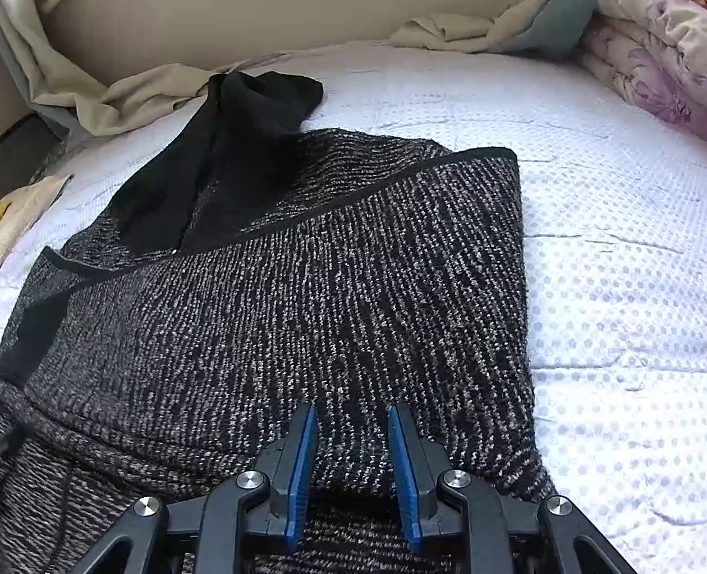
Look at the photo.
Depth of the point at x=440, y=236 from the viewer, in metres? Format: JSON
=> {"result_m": 0.149}
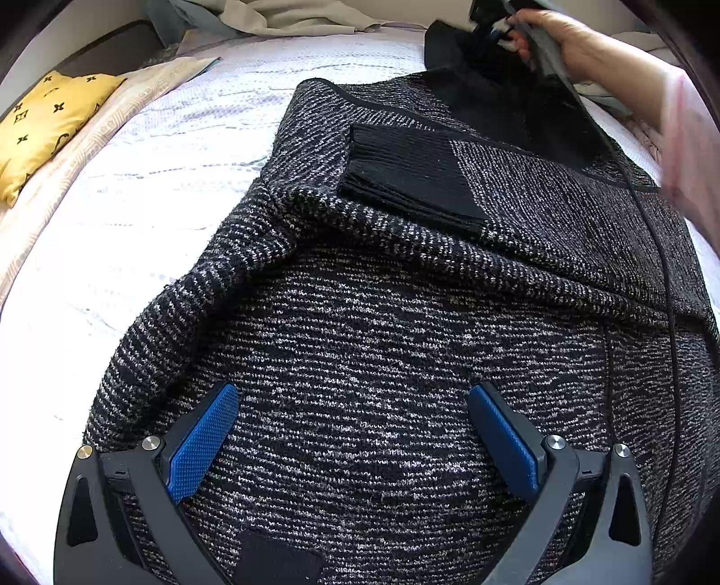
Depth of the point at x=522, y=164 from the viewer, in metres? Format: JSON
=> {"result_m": 0.162}
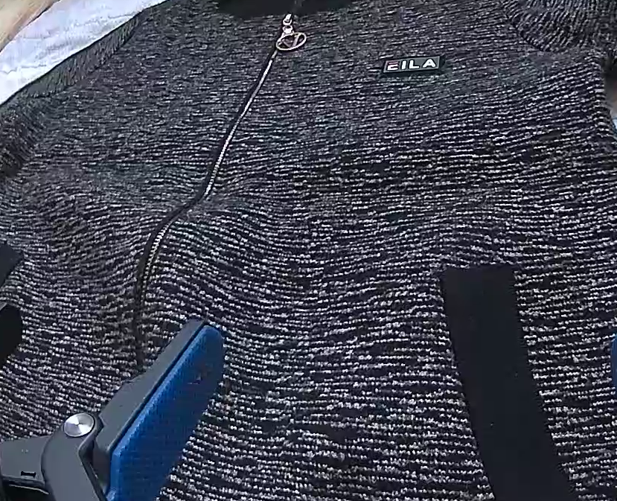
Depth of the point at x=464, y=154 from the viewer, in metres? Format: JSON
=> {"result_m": 0.235}
